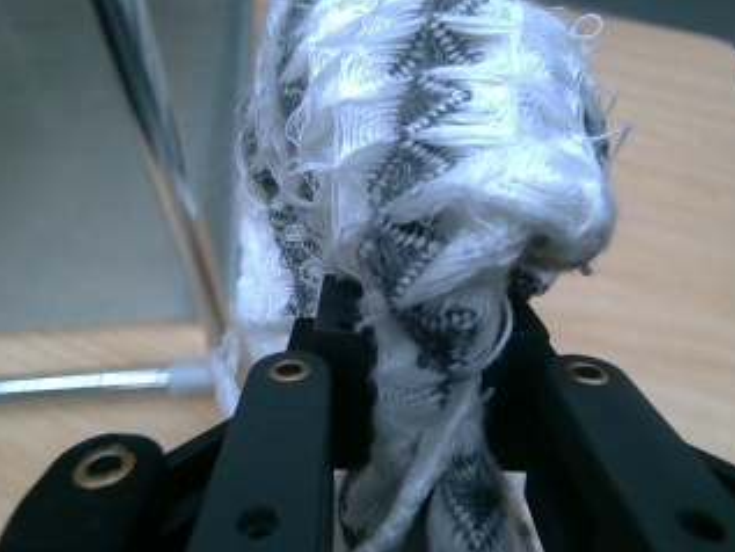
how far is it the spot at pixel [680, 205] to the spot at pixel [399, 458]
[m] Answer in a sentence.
Between the spot at pixel [680, 205] and the spot at pixel [399, 458], the distance is 0.273 meters.
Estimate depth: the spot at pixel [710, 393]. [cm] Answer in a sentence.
The spot at pixel [710, 393] lies at roughly 20.3 centimeters from the camera.
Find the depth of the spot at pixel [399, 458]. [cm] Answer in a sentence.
The camera is separated from the spot at pixel [399, 458] by 7.9 centimeters.
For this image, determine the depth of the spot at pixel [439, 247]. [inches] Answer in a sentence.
In camera coordinates, the spot at pixel [439, 247] has a depth of 2.7 inches.
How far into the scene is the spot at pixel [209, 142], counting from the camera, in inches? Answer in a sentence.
The camera sees the spot at pixel [209, 142] at a depth of 11.5 inches.
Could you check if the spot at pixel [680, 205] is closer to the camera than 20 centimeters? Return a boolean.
False
